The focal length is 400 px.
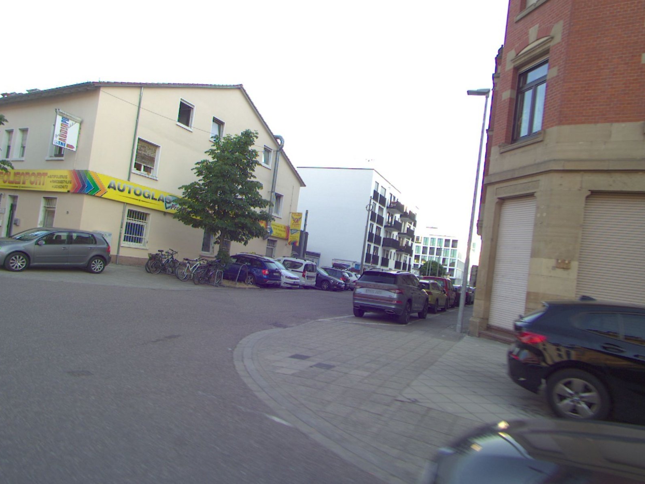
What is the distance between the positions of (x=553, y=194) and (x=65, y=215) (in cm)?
1948

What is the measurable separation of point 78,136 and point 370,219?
4194 cm

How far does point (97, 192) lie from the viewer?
1803 cm

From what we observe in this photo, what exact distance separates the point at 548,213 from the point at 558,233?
0.53 meters

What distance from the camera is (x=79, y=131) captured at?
18.3 m

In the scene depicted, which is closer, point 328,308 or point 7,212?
point 328,308

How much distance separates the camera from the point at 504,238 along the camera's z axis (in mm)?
11191

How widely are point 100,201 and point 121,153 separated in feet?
8.25

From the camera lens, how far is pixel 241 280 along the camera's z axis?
68.1 ft

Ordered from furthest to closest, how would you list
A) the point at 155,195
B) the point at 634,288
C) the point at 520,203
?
1. the point at 155,195
2. the point at 520,203
3. the point at 634,288

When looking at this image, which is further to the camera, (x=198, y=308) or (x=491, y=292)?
(x=491, y=292)

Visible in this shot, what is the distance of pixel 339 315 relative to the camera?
1424 cm

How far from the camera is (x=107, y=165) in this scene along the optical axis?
18.5m

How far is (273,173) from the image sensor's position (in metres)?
30.2

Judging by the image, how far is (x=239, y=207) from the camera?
18743 millimetres

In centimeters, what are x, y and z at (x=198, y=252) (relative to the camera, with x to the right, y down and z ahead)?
(-755, 61, 2404)

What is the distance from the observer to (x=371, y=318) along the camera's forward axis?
1382 centimetres

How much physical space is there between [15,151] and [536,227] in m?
24.9

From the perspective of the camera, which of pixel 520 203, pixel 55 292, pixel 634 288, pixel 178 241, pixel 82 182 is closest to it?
pixel 634 288

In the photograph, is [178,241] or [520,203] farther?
[178,241]

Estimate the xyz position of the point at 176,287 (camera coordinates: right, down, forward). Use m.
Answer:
(-5.67, 1.69, 15.24)

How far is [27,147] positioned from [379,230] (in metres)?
47.2

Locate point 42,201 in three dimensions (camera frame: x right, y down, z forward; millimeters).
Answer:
(-13879, -1946, 19423)
